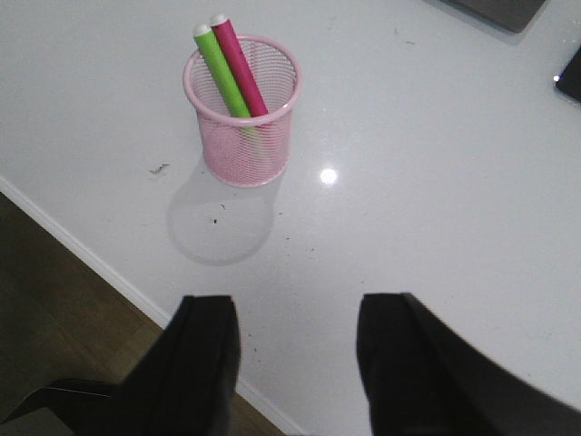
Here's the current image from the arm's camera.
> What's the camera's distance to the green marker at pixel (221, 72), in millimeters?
Roughly 316 millimeters.
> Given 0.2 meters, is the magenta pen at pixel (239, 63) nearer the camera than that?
No.
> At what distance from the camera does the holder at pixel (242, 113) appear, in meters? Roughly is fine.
Roughly 0.34 meters.
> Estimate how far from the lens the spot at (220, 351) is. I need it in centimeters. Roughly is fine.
Roughly 9 centimeters.
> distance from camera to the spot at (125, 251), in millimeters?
Roughly 372 millimeters.
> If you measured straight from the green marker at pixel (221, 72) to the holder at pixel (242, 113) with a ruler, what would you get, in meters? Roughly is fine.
Roughly 0.04 meters.
